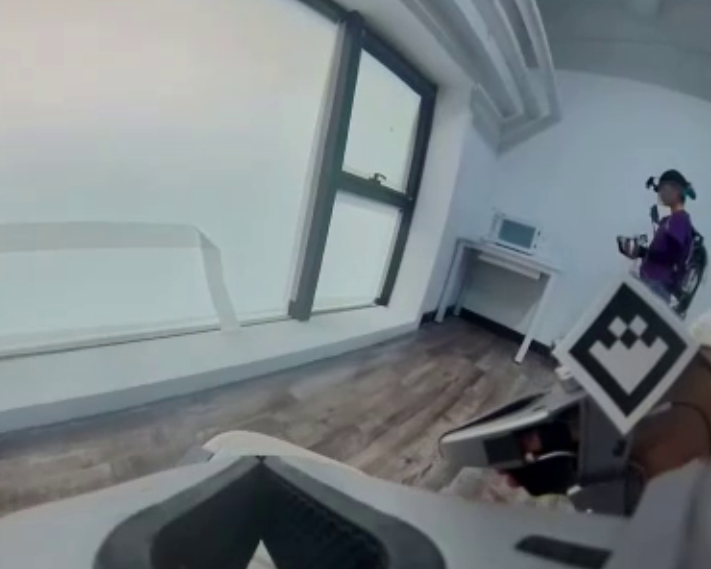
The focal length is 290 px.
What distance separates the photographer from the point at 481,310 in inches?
118.49

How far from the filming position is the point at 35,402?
17.92 inches

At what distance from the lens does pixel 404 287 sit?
2.343 m

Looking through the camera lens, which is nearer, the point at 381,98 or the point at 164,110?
the point at 164,110

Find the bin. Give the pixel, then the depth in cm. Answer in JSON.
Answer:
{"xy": [231, 445], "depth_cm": 31.8}

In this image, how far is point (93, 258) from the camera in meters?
0.767

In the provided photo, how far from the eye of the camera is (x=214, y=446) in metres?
0.309

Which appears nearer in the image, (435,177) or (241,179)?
(241,179)

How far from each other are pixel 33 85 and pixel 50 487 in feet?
4.029

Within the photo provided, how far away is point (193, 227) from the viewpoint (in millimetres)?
1070

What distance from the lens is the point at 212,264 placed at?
3.898ft

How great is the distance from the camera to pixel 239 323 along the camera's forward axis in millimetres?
1349

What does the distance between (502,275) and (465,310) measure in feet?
1.632

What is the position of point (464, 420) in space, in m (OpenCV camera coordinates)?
(0.535, 0.611, 1.318)

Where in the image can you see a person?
[669, 229]

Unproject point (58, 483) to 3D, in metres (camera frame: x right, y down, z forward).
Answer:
(-0.695, 0.506, 0.364)

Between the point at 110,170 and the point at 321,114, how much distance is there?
3.520ft

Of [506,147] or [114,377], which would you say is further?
[506,147]

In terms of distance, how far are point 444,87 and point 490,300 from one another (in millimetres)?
1924
